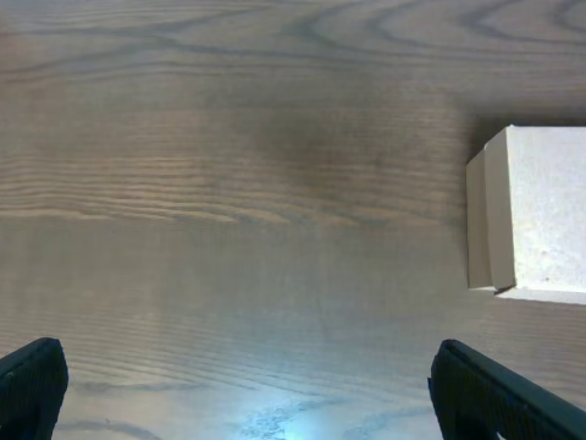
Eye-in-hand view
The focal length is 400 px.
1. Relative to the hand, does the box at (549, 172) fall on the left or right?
right
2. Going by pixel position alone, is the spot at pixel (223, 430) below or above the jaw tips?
below
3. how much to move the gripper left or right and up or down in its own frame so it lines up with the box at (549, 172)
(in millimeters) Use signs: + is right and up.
247, -33
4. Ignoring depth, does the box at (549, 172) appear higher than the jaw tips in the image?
yes
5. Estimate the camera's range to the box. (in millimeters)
317
